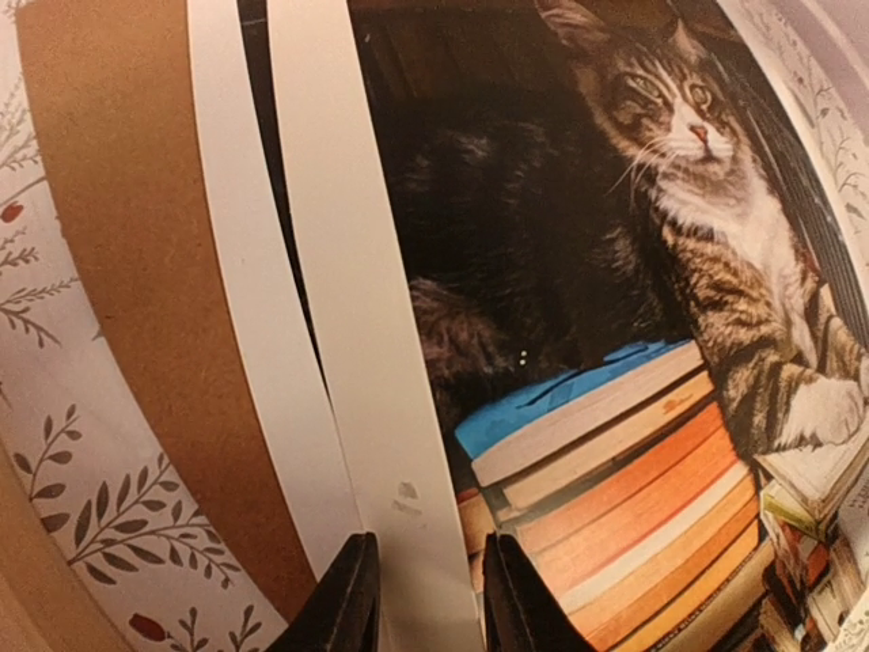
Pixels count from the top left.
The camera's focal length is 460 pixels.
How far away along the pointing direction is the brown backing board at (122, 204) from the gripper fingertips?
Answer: 0.038 m
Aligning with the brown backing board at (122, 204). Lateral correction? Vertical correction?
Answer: 0.079 m left, then 0.072 m up
